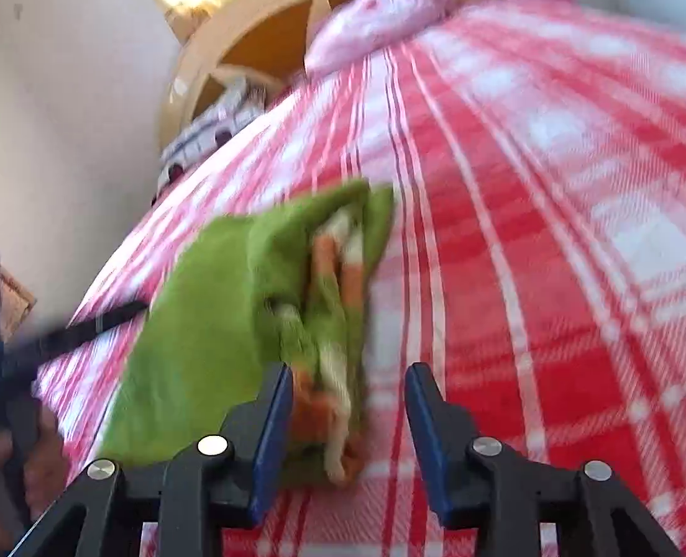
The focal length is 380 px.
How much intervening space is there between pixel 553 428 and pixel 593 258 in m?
0.096

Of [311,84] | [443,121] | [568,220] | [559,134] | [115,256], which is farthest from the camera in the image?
[311,84]

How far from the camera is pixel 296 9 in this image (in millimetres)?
1374

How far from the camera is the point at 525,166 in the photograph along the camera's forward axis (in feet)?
0.857

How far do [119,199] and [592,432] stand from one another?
257.1 centimetres

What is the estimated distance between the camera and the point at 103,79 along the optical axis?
1.620m

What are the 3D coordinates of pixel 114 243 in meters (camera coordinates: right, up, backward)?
(-1.409, 0.212, -2.040)

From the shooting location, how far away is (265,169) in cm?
67.2

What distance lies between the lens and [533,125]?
295 mm

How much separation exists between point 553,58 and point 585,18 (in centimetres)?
26.9

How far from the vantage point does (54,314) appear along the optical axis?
1533 mm

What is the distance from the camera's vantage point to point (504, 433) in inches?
5.41

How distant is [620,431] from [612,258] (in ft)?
0.312

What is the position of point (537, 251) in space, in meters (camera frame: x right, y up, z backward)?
(0.111, 0.015, -0.198)

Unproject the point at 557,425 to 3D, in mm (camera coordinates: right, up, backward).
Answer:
(85, -59, -126)

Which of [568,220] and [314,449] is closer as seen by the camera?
[314,449]

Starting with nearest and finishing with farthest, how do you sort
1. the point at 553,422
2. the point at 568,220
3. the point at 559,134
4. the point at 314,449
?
the point at 553,422
the point at 314,449
the point at 568,220
the point at 559,134

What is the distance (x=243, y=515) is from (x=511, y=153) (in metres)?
0.311

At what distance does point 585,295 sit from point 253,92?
5.701 ft

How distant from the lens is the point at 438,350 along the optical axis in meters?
0.189

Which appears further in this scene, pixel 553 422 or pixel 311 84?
pixel 311 84

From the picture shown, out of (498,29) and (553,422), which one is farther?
(498,29)

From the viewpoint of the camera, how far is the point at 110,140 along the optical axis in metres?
1.856
